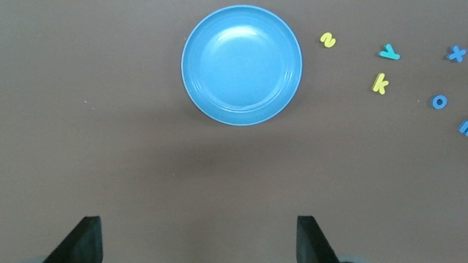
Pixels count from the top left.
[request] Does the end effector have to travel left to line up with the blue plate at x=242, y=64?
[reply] no
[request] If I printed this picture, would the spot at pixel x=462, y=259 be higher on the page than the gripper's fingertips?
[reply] No.
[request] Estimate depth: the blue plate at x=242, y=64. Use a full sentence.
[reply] The picture puts the blue plate at x=242, y=64 at a depth of 55.4 cm.
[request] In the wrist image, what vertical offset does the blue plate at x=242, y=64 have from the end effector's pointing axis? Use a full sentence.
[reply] Viewed through the wrist-mounted camera, the blue plate at x=242, y=64 is displaced vertically from the gripper's boresight by 8.5 cm up.
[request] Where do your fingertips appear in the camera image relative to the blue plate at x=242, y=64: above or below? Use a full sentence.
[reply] The fingertips appear below the blue plate at x=242, y=64 in the camera image.
